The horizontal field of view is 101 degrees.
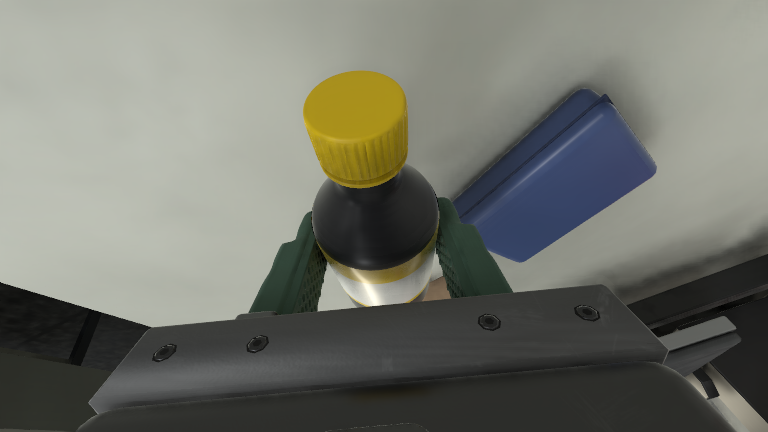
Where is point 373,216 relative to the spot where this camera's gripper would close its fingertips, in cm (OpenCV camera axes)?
(-0.1, -0.3, -5.6)

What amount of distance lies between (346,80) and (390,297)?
9.5 centimetres

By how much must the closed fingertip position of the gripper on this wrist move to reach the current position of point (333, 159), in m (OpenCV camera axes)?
(-0.011, -0.018, -0.079)

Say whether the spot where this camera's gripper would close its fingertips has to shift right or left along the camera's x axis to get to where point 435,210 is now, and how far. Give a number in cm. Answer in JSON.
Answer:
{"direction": "right", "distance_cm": 2.2}

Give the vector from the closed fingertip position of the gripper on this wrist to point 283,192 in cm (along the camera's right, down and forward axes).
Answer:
(-6.6, -1.9, 5.6)

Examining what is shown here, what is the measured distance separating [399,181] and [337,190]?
0.02 m

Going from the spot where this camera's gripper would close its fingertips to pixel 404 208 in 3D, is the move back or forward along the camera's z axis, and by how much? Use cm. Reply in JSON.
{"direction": "back", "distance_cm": 5.3}

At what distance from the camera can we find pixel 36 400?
3.845 ft

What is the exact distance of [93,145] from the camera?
0.17 metres

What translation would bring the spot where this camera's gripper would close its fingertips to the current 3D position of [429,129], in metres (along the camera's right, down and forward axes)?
(0.032, -0.059, 0.043)

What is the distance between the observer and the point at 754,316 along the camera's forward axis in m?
0.48

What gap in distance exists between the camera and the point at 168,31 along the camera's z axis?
0.458 feet

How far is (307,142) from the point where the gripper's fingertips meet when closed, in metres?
0.07

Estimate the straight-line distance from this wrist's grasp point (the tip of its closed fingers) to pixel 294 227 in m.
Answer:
0.11

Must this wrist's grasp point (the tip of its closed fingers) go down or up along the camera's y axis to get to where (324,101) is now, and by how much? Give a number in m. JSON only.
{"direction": "up", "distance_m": 0.033}

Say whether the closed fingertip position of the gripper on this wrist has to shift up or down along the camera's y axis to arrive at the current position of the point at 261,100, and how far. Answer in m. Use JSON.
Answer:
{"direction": "up", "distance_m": 0.064}

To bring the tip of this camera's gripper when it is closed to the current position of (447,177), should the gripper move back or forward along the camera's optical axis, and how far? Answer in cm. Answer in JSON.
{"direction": "forward", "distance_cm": 7.8}

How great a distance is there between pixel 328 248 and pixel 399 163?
45 mm

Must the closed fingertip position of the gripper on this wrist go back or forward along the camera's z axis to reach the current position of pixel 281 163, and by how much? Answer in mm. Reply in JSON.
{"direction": "forward", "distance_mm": 38}

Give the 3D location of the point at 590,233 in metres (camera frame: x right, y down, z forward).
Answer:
(0.228, 0.019, 0.353)
